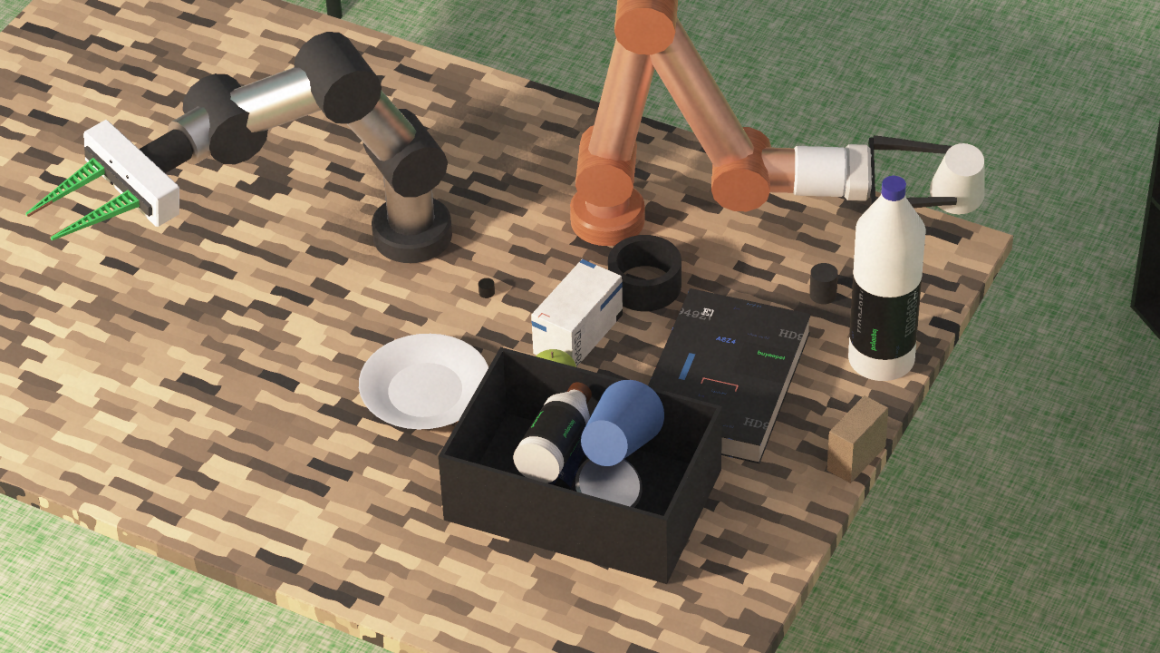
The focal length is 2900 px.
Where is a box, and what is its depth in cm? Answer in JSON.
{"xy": [578, 311], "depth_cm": 380.4}
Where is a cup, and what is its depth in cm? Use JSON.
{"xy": [961, 179], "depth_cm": 387.9}
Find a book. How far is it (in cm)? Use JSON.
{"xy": [734, 364], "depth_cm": 378.6}
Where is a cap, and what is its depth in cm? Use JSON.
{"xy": [486, 287], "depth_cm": 392.1}
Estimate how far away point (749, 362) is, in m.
3.788
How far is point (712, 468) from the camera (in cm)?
365.4
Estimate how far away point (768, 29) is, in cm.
540.6
